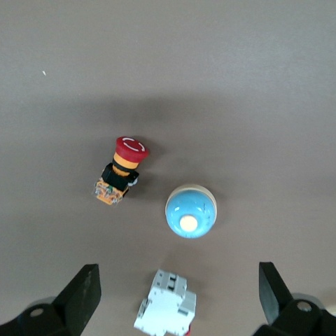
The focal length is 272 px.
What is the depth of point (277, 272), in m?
0.134
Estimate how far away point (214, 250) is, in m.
0.361
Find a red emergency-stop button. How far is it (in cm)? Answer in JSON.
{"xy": [120, 178], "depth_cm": 30.9}
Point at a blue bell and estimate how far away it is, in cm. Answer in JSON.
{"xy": [191, 211], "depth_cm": 30.5}
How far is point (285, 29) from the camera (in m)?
0.278
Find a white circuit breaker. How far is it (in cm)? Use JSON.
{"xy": [168, 304], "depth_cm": 34.8}
